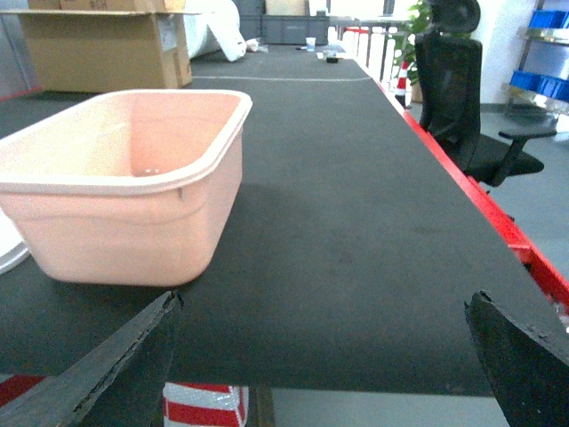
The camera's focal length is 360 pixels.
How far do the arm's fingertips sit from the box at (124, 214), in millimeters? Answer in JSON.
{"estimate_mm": 269}

